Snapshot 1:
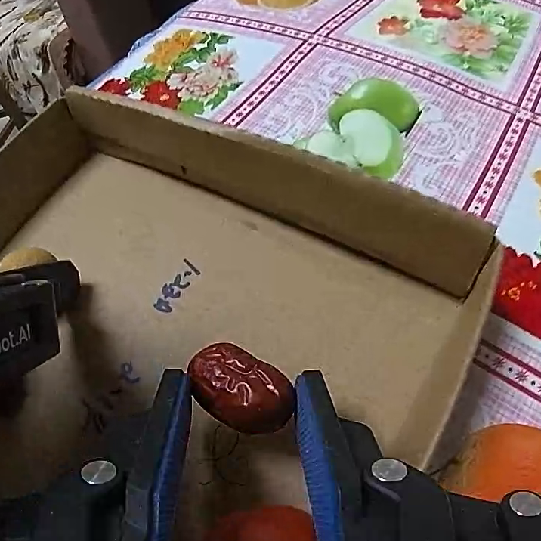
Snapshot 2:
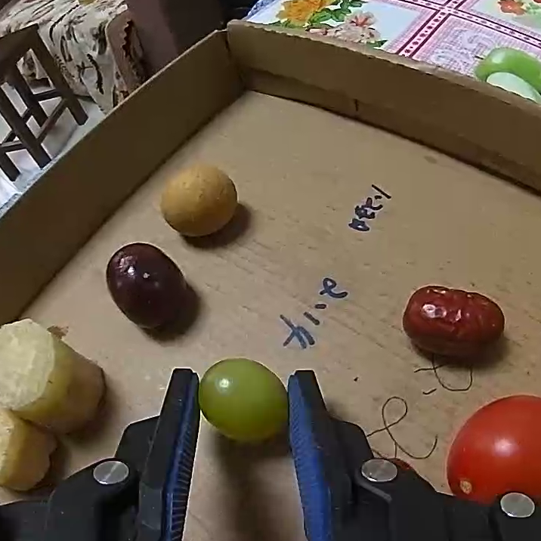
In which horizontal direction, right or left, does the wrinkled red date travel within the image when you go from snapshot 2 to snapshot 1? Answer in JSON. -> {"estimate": "left"}
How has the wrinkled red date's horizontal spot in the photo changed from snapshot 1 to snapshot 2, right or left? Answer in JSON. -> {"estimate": "right"}
